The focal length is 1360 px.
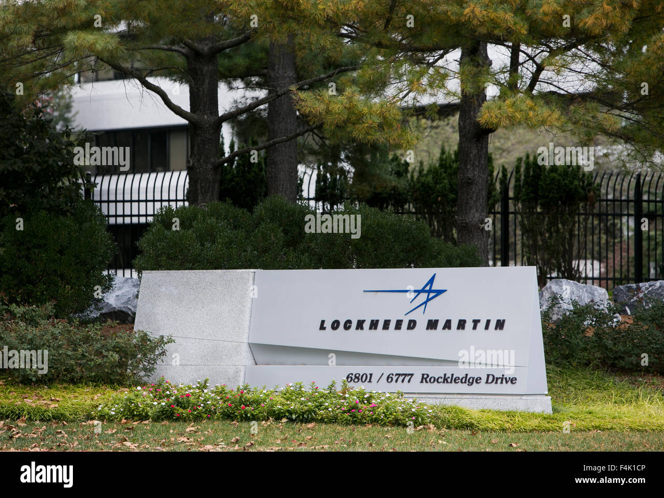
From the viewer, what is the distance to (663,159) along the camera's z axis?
22294 millimetres

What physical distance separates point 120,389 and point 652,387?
605cm

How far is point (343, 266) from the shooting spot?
61.9 feet

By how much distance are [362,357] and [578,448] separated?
162 inches

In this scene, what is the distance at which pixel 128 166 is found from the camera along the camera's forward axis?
4919cm

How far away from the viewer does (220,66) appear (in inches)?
1005

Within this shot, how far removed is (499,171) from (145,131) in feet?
82.0

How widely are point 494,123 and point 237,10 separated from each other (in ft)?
11.7

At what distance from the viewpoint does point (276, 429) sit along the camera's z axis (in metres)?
12.2

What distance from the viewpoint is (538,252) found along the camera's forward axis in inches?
1119

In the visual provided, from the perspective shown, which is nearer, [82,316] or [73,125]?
[82,316]

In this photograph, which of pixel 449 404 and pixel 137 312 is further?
pixel 137 312

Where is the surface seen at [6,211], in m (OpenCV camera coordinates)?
(-4.88, -0.56, 20.41)

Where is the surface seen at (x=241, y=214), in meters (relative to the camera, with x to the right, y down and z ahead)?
(-1.32, -0.50, 20.02)

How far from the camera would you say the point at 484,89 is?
17.4m

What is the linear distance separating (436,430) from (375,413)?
788 millimetres

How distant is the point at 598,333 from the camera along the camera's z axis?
18.0m

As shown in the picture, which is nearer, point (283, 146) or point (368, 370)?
point (368, 370)

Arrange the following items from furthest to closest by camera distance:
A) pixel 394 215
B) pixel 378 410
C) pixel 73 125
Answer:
1. pixel 73 125
2. pixel 394 215
3. pixel 378 410

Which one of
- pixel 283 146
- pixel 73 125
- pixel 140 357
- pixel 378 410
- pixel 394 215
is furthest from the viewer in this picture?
pixel 73 125

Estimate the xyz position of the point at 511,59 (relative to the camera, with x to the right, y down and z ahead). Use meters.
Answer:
(2.47, -2.60, 18.70)

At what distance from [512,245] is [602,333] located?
44307 mm

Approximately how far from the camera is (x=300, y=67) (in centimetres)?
2391
